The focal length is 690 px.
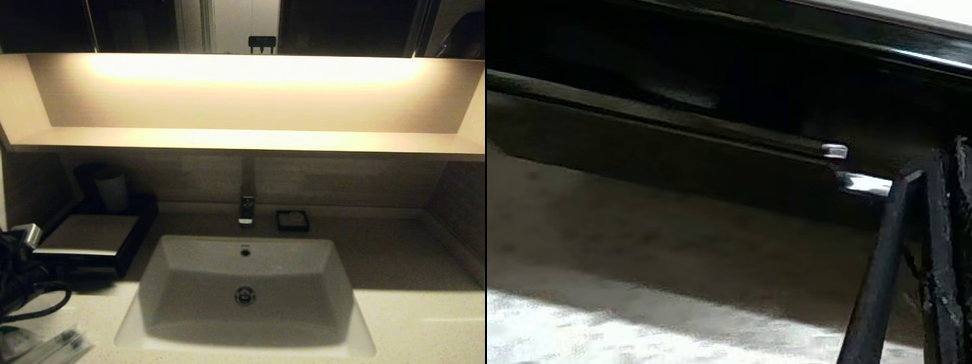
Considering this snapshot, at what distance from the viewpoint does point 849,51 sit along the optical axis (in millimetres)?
122

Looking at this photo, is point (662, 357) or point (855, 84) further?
point (662, 357)

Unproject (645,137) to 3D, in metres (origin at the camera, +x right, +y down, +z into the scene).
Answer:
(-0.015, -0.009, 0.144)

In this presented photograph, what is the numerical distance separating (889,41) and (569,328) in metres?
0.107

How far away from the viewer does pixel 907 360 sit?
165 millimetres

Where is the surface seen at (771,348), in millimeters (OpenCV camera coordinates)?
(10, 41, 170)

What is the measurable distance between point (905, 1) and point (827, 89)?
0.92 inches

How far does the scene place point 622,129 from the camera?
5.69 inches

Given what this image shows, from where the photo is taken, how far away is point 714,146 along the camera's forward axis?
13.8cm

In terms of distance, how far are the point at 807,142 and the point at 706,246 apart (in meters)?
0.059

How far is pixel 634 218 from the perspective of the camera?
7.34 inches

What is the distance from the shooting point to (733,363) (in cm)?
17.0

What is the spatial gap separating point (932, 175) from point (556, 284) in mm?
107

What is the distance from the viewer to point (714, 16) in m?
0.128

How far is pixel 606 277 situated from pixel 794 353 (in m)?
0.051

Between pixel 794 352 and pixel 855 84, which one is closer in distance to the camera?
pixel 855 84

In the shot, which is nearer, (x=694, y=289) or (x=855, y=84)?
(x=855, y=84)

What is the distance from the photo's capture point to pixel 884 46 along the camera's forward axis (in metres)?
0.121

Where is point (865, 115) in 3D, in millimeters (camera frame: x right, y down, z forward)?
(28, -14, 141)

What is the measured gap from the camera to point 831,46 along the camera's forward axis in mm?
123

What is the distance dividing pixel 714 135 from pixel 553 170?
0.241ft
